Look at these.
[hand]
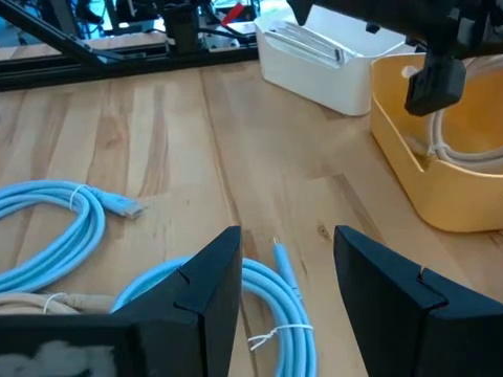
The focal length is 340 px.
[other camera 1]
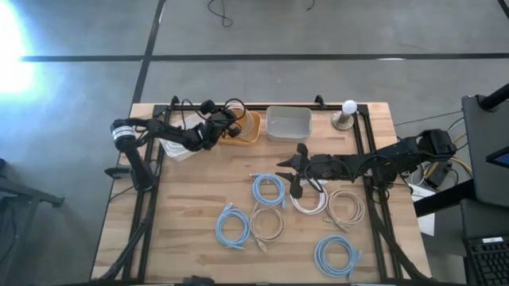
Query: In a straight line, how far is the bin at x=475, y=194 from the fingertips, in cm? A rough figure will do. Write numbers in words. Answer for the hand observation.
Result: twenty centimetres
